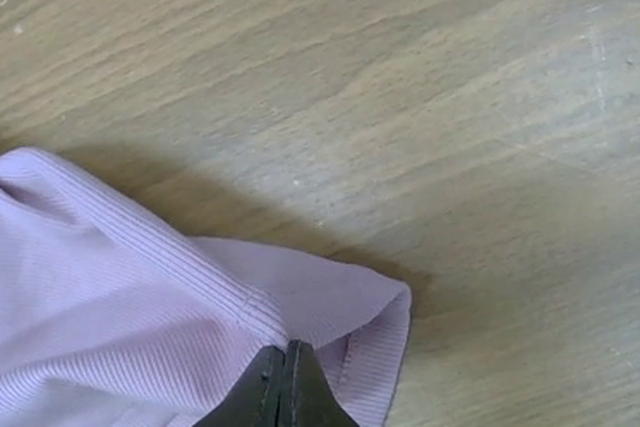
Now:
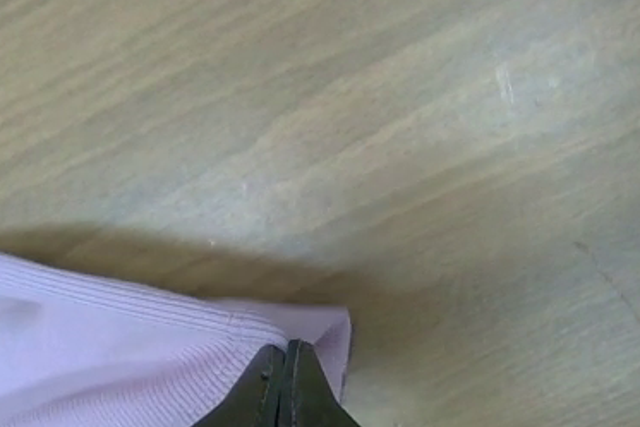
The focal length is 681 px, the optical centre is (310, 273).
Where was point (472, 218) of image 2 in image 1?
[553, 173]
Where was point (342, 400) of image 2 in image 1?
[409, 344]
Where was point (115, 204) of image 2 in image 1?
[206, 141]
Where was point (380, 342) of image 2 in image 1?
[451, 289]
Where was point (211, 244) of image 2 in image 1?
[295, 184]
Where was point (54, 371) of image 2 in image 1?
[135, 296]
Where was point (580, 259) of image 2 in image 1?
out of view
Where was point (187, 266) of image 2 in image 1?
[270, 204]
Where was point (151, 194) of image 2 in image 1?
[242, 133]
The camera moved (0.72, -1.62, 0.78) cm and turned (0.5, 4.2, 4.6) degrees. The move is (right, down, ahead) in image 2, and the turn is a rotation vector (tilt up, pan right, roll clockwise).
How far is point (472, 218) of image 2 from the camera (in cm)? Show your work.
Match in image 1: (553, 173)
Lens distortion: small
Without the rotation = (553, 173) rotated by (-0.5, -4.2, -4.6) degrees = (490, 165)
Shift in y = 165 - 218 = -53 px
Pixels from centre = 165 - 273 = -108 px
Depth = (focal length * move down - pixels from centre * move ahead) / shift = (681 * (-1.62) - (-108) * 0.78) / (-53) = (-1103.22 - (-84.24)) / (-53) = -1018.98 / (-53) = 19.2 cm
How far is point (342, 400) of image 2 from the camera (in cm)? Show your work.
Match in image 1: (409, 344)
Lens distortion: small
Without the rotation = (409, 344) rotated by (-0.5, -4.2, -4.6) degrees = (364, 343)
Shift in y = 343 - 400 = -57 px
Pixels from centre = 343 - 273 = 70 px
Depth = (focal length * move down - pixels from centre * move ahead) / shift = (681 * (-1.62) - 70 * 0.78) / (-57) = (-1103.22 - 54.6) / (-57) = -1157.82 / (-57) = 20.3 cm
